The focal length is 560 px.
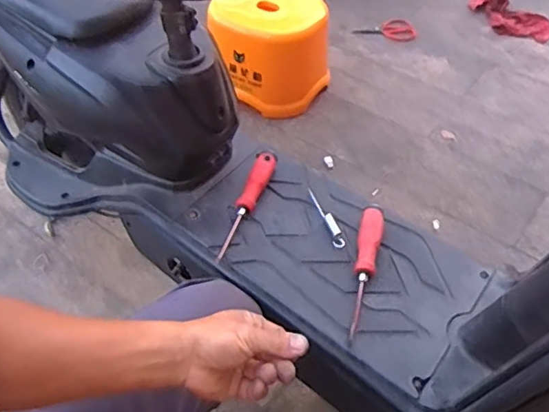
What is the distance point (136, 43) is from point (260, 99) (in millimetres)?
641

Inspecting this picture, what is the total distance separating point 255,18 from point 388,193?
20.66 inches

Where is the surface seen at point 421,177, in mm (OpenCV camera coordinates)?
(334, -65, 1287)

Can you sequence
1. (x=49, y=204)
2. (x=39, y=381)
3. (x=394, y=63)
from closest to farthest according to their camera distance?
(x=39, y=381) < (x=49, y=204) < (x=394, y=63)

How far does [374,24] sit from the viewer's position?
167.8 cm

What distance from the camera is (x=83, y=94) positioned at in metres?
0.732

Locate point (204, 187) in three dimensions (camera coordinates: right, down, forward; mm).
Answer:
(-105, -27, 833)

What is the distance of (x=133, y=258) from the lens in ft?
3.746

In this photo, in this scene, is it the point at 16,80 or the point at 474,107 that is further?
the point at 474,107

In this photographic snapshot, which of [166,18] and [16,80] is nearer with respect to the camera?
[166,18]

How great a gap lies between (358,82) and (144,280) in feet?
2.571

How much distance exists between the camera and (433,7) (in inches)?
67.72

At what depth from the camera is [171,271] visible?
0.838 m

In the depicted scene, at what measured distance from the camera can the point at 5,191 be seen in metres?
1.201

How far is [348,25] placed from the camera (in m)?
1.658

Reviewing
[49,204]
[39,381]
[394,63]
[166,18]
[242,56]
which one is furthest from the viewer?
[394,63]

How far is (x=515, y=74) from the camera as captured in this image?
1538 mm

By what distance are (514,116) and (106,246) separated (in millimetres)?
1044

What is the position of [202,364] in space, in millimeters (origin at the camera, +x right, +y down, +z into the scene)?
(-63, 138, 483)

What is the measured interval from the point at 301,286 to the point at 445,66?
40.85 inches

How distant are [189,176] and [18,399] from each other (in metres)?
0.426

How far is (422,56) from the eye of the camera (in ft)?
5.131

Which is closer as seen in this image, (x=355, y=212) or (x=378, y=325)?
(x=378, y=325)
